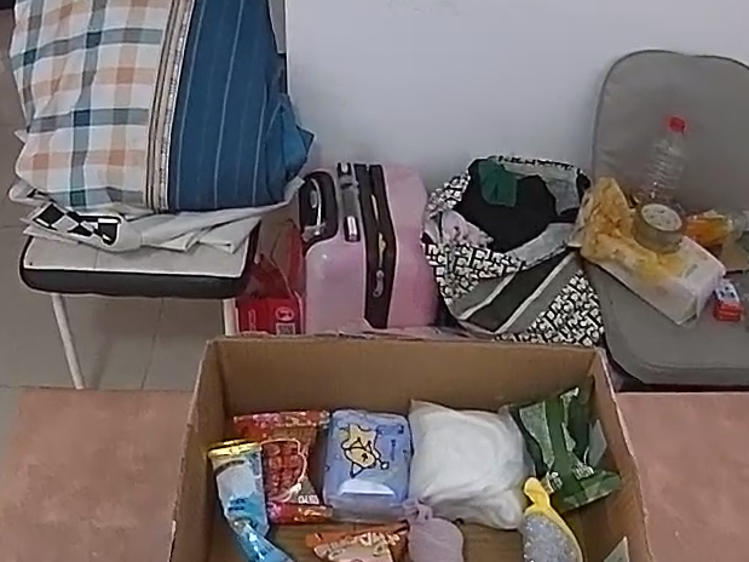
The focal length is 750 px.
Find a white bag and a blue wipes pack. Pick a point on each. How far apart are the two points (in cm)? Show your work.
White bag: at (465, 459), depth ≈ 59.8 cm
Blue wipes pack: at (366, 454), depth ≈ 63.6 cm
Offset across the image ≈ 7.9 cm
Depth offset = 63.6 − 59.8 = 3.8 cm
Total distance = √(offset across the image² + depth offset²) = √(7.9² + 3.8²) = 8.8 cm
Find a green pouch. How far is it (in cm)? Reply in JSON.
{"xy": [569, 445], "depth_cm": 56.9}
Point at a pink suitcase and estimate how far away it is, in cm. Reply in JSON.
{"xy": [375, 247], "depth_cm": 122.0}
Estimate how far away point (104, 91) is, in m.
1.221
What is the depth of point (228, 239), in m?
1.309
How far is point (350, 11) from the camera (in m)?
1.182
